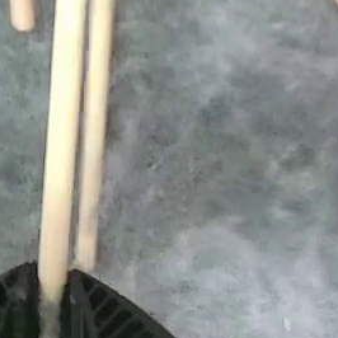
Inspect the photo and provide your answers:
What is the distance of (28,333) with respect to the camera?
0.388ft

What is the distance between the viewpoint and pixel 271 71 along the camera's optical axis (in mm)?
166

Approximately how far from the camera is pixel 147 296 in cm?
17.9

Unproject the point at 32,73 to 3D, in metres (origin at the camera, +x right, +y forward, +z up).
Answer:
(-0.039, 0.162, 0.028)

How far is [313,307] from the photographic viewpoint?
0.183 m

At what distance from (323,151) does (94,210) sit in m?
0.068

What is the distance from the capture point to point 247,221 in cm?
17.5

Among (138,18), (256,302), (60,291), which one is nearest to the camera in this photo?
(60,291)

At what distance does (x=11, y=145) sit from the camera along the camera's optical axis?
16.6cm

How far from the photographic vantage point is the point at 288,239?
0.582ft

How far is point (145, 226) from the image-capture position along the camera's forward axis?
17.4 cm

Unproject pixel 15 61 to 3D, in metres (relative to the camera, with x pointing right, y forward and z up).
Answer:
(-0.044, 0.161, 0.031)

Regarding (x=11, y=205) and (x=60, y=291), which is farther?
(x=11, y=205)

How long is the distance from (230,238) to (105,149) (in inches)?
1.83

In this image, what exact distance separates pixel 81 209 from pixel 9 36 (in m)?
0.054

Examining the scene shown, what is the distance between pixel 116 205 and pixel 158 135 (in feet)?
0.080

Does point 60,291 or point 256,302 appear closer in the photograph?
point 60,291
